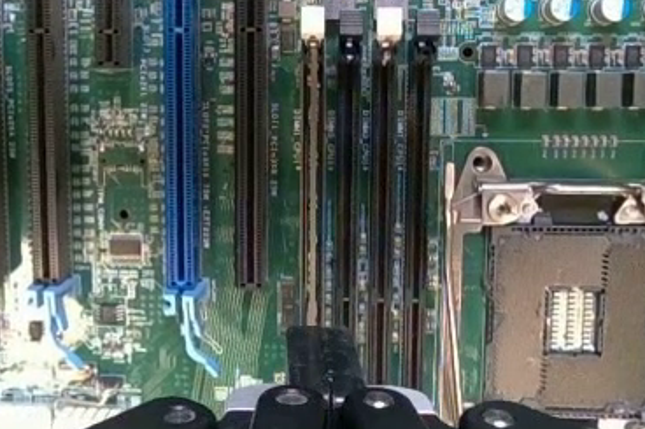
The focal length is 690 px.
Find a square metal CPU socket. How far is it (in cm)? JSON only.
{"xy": [574, 291], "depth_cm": 20.2}
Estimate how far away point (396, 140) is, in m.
0.20
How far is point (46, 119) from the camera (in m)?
0.20
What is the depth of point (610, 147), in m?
0.20
